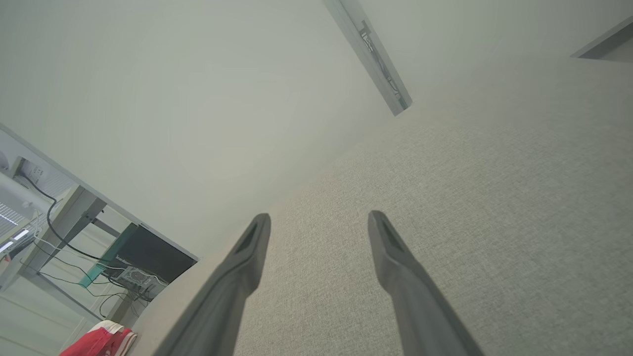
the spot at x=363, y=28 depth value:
24.8in.
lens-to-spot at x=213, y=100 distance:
28.1in.
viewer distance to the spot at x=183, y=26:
24.4in.
